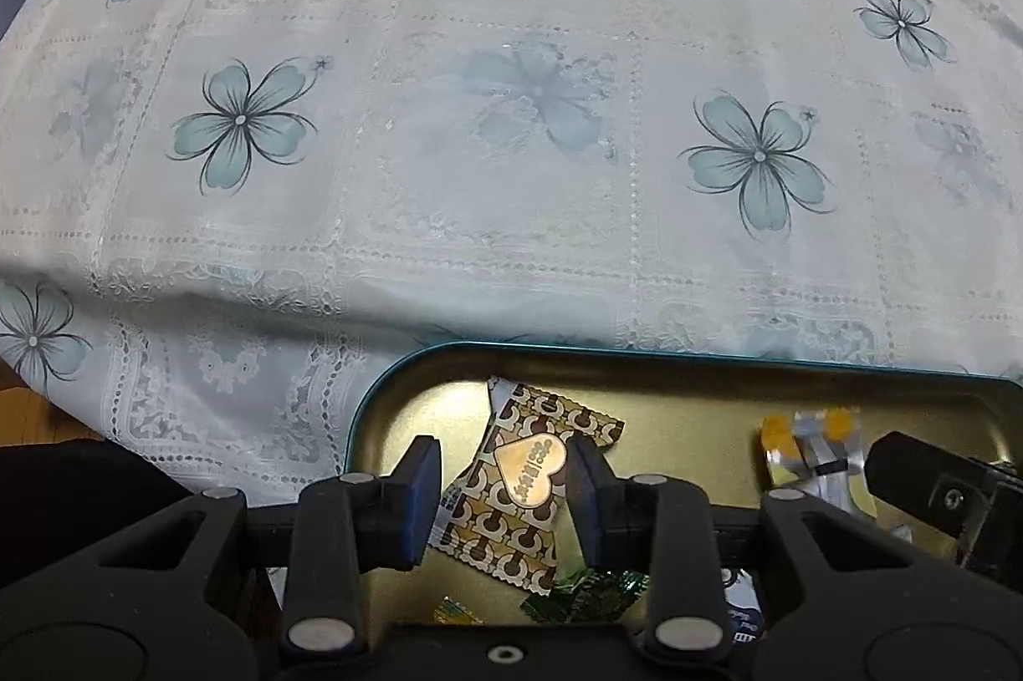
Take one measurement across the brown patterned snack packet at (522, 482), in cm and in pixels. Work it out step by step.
Actual span: about 6.9 cm
Edge pixels: (484, 571), (560, 395)
Span in the image = sqrt((560 - 484)^2 + (571 - 395)^2) = 192 px
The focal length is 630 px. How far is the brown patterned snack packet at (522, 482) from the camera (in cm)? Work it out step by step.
Distance from the camera = focal length * actual span / span in the image = 630 * 6.9 / 192 = 22.6 cm
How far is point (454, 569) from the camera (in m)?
0.213
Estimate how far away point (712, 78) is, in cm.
28.8
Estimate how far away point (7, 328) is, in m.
0.265
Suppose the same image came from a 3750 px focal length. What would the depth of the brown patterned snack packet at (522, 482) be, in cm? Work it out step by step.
Distance from the camera = focal length * actual span / span in the image = 3750 * 6.9 / 192 = 134.8 cm
